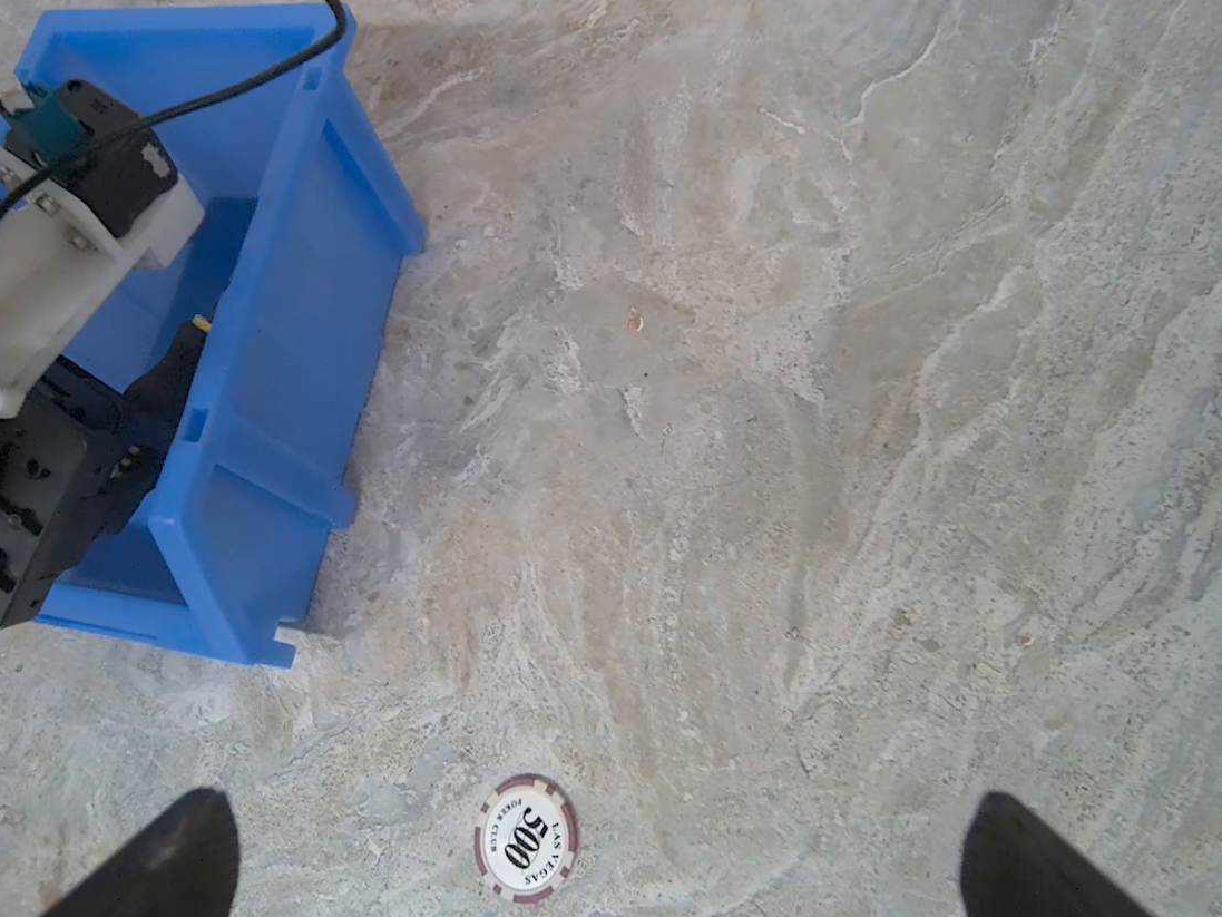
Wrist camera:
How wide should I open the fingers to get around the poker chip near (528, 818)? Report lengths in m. Approximately 0.041m.
